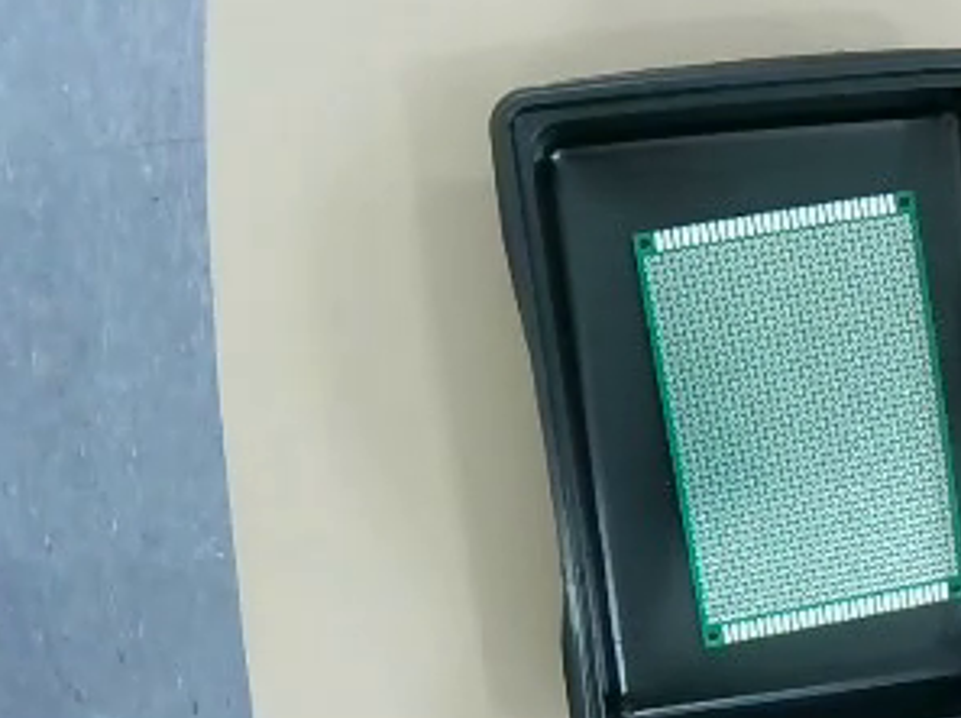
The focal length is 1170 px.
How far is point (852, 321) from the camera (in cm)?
32.0
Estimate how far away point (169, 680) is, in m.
1.241
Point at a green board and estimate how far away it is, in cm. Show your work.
Position in the image: (784, 315)
Edge pixels: (773, 213), (840, 618)
Size in pixels = √((840 - 773)² + (618 - 213)²) = 411 px
True size ≈ 11.8 cm
Distance from the camera = focal length × true size / size in pixels = 1170 × 11.8 / 411 = 33.6 cm
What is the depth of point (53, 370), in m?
1.160
